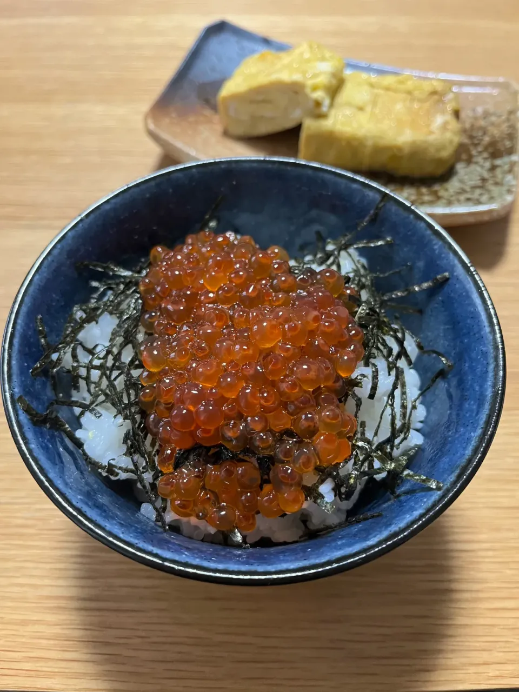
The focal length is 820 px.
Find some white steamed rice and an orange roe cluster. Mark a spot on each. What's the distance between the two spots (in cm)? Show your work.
White steamed rice: pixel (281, 526), depth ≈ 19.3 cm
Orange roe cluster: pixel (245, 373), depth ≈ 17.8 cm
Difference across the image ≈ 3.8 cm
Depth difference = 19.3 - 17.8 = 1.5 cm
Straight-line distance = √(difference across the image² + depth difference²) = √(3.8² + 1.5²) = 4.1 cm
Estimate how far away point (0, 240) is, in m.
0.272
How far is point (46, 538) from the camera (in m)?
0.213
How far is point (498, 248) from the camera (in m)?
0.272
